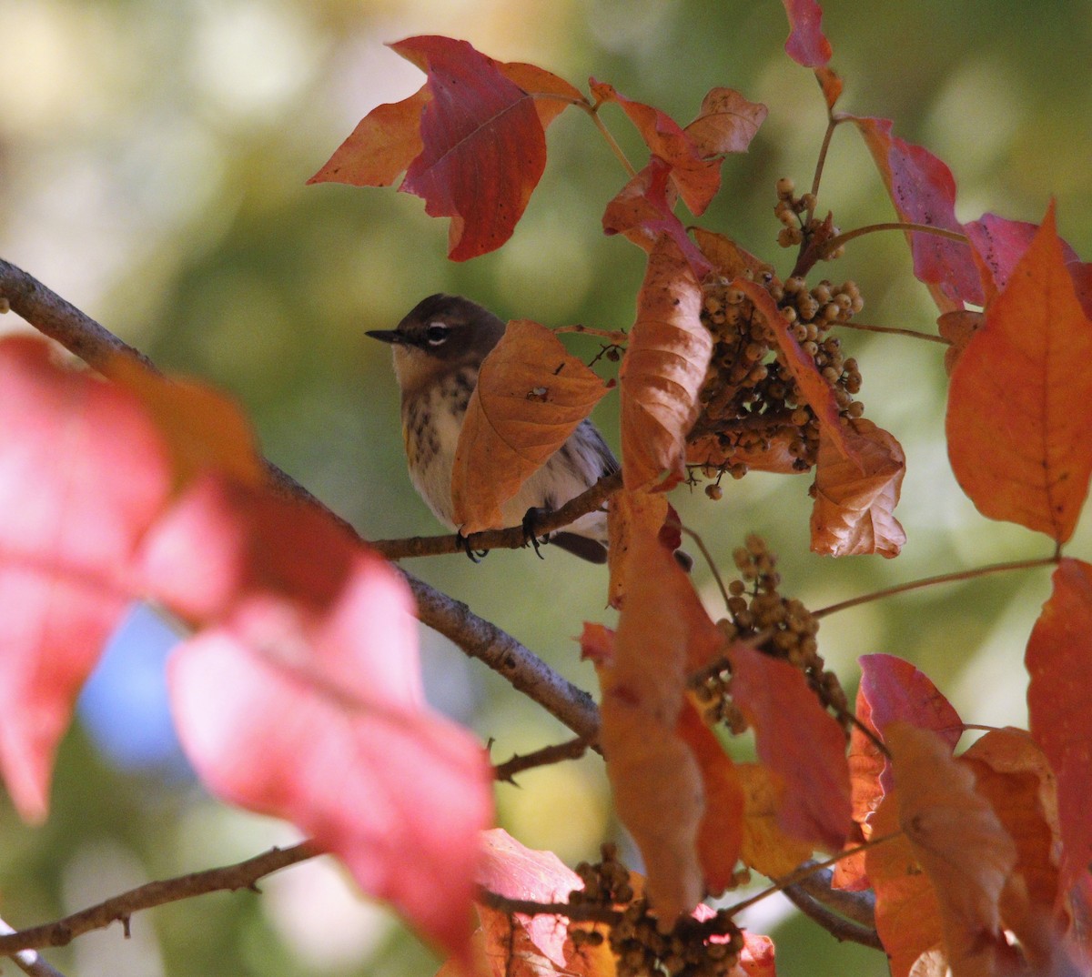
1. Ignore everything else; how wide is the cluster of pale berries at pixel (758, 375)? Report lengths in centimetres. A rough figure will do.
5
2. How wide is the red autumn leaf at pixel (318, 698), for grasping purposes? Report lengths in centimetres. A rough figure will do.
5
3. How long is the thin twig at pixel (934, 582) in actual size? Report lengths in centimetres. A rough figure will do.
6
